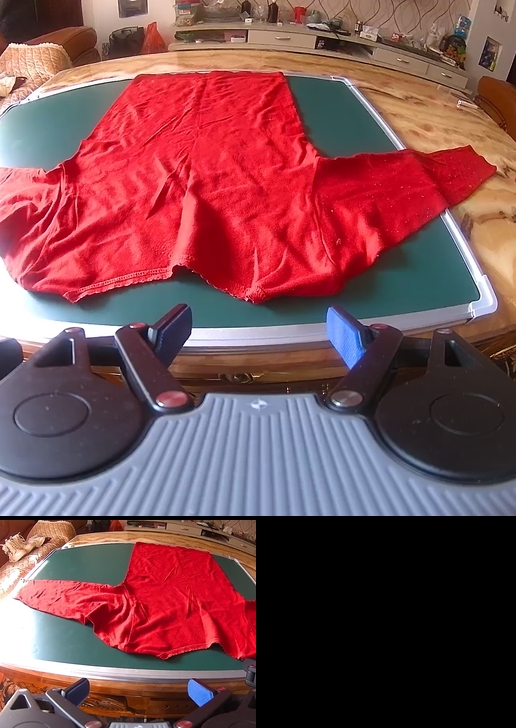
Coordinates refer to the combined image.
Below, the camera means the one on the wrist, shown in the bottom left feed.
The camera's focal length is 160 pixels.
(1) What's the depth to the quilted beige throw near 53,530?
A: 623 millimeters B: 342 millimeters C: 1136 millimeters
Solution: C
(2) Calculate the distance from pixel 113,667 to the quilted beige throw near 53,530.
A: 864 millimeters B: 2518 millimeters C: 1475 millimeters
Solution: C
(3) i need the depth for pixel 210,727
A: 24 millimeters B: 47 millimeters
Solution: B
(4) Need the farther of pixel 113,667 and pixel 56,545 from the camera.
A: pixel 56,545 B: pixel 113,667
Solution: A
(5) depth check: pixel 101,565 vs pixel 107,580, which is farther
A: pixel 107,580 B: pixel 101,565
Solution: B
